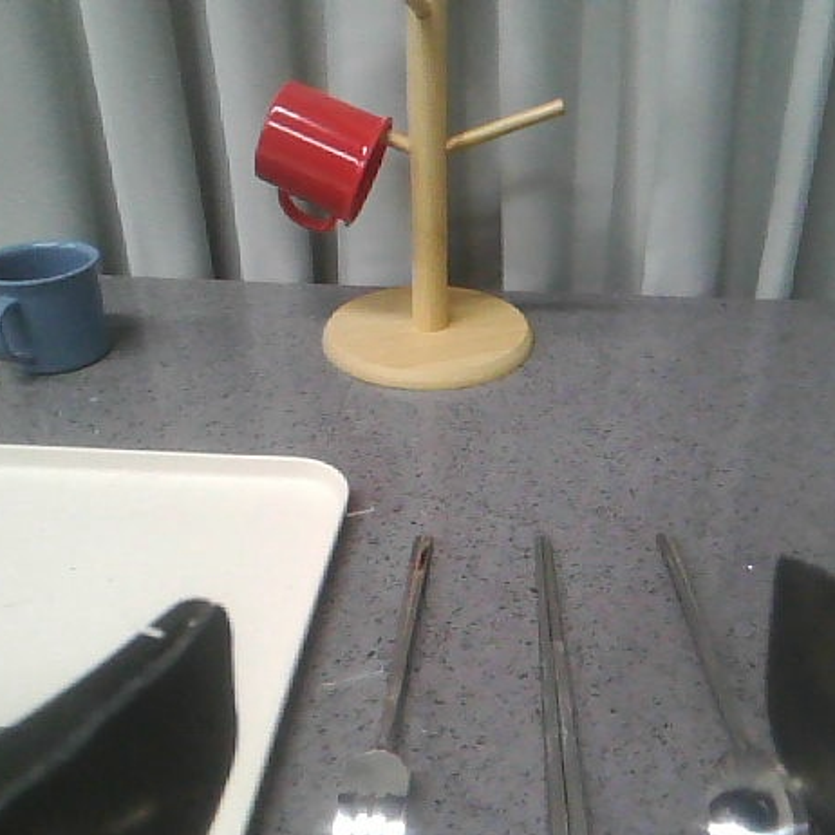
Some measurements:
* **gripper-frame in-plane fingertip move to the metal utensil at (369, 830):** left: 5 cm, down: 17 cm
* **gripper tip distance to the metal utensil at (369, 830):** 22 cm
